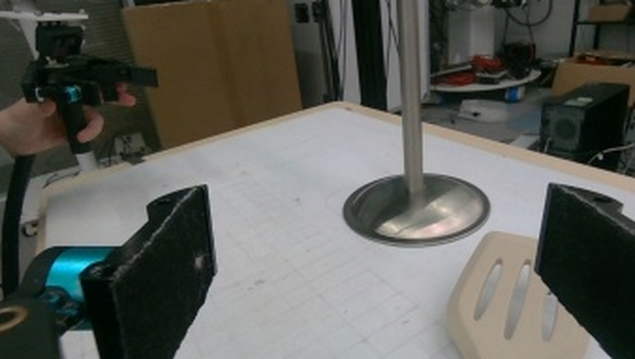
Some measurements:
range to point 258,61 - 207 centimetres
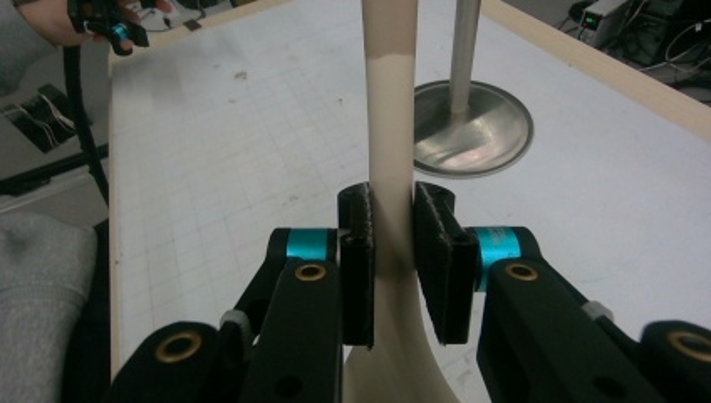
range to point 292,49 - 51 centimetres
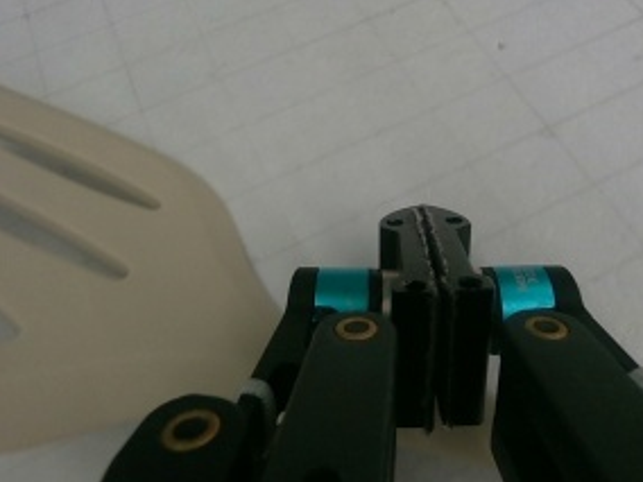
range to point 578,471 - 5 centimetres
